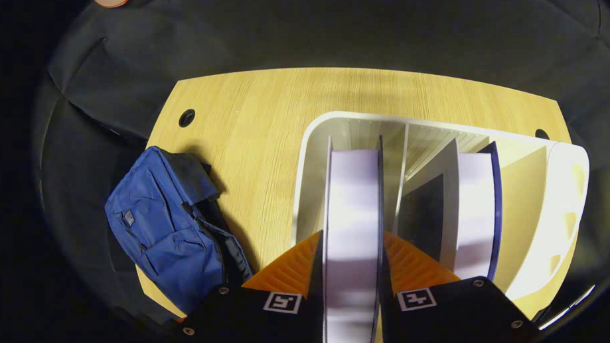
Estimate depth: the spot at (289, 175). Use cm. 37.4 cm
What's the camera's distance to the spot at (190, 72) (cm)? 46.1 cm
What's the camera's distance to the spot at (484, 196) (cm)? 8.7 cm
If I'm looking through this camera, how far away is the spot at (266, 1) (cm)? 20.7 cm
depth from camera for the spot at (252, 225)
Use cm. 36.9 cm
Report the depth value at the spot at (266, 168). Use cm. 38.7 cm
